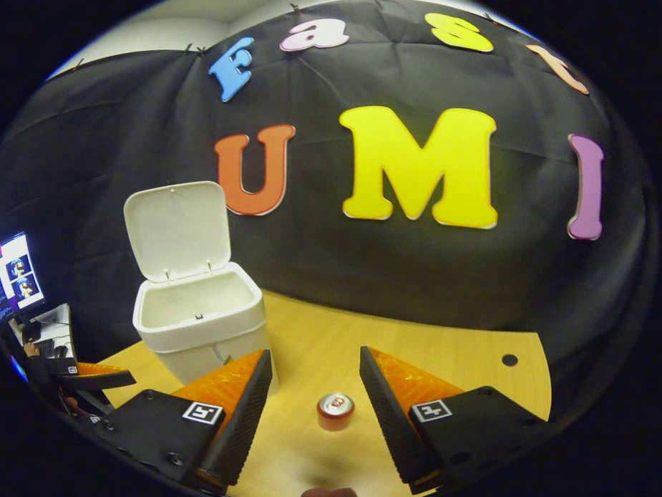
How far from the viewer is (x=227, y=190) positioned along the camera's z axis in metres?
0.67

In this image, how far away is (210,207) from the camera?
38.7 cm

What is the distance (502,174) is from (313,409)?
676 millimetres

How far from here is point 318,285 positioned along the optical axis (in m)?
0.67

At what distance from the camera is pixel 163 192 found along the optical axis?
12.53 inches

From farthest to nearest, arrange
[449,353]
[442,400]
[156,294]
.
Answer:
1. [449,353]
2. [156,294]
3. [442,400]

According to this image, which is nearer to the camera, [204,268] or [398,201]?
[204,268]

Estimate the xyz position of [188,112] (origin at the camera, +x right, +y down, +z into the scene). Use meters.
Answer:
(-0.543, -0.615, 0.608)

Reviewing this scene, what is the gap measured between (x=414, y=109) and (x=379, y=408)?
566 millimetres

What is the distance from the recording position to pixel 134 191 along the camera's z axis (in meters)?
0.56

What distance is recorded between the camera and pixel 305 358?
1.639ft

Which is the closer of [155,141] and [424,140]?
[424,140]

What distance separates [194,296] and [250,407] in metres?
0.41

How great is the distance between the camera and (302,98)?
487 millimetres

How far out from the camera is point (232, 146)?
2.017 ft

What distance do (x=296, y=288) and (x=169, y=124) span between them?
0.88 meters

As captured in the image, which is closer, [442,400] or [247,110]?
[442,400]

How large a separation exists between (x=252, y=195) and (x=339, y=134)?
324 millimetres

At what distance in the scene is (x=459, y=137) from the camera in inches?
14.87

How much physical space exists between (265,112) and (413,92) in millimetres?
413

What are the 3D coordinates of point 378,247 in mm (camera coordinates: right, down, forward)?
(116, -3, 544)

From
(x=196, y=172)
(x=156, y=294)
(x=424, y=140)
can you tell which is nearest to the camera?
(x=156, y=294)

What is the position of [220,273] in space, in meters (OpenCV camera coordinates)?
(-0.221, 0.056, 0.420)
